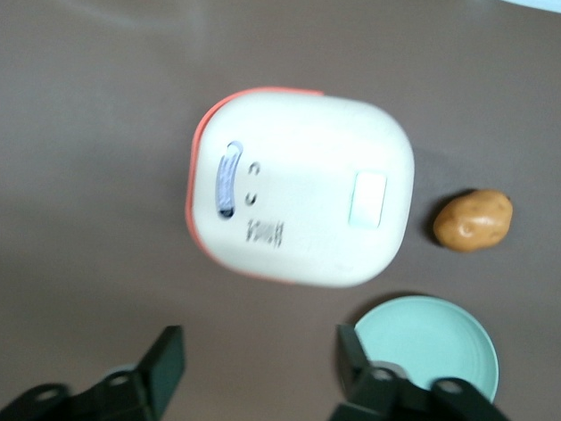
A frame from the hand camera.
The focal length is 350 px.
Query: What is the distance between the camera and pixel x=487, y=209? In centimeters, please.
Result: Its depth is about 39.3 cm.
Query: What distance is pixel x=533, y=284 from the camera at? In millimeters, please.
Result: Close to 442 mm.
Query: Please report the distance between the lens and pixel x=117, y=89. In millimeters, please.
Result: Roughly 491 mm.
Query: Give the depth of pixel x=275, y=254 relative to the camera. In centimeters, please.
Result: Roughly 29.4 cm.
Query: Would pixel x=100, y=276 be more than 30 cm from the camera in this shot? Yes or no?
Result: Yes.
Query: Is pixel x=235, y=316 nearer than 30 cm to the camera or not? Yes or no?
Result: No.
